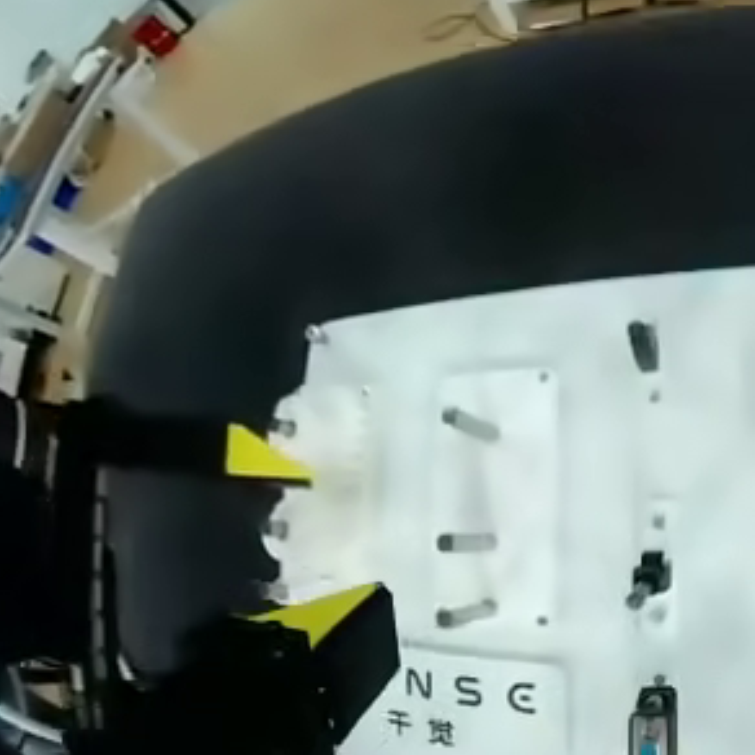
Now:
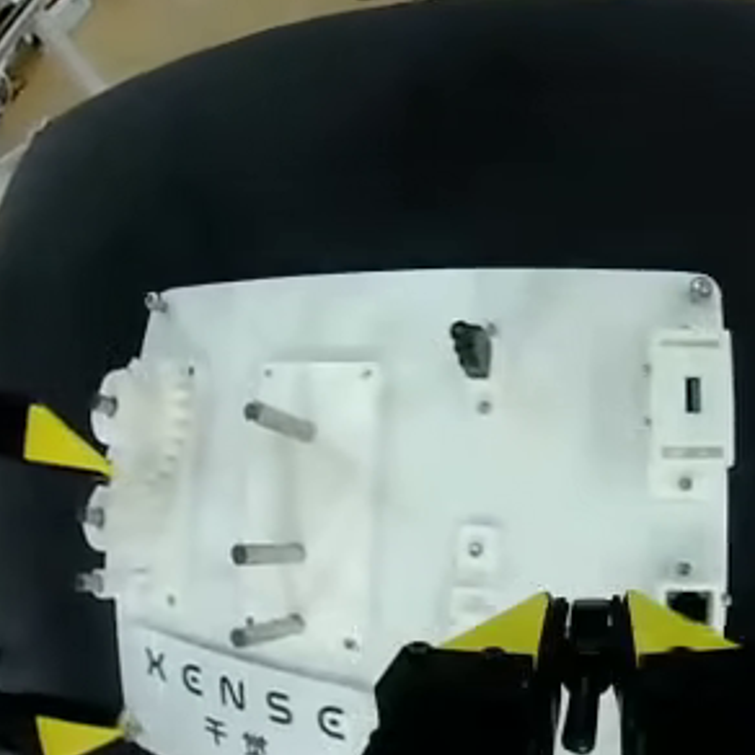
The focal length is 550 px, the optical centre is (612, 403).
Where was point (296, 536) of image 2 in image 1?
[488, 527]
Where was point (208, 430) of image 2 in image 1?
[389, 443]
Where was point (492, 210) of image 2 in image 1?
[634, 225]
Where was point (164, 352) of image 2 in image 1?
[332, 379]
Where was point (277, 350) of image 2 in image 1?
[452, 365]
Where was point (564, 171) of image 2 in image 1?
[692, 184]
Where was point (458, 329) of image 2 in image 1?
[634, 329]
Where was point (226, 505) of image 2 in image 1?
[411, 508]
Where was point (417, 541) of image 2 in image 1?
[603, 520]
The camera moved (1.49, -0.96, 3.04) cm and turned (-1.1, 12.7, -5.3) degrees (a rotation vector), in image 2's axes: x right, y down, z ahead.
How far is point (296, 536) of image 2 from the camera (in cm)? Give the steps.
In image 1: (488, 527)
Lens distortion: too large to triangulate
Depth: about 19.0 cm
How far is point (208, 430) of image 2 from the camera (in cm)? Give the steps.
In image 1: (389, 443)
Lens distortion: too large to triangulate
Depth: about 20.1 cm
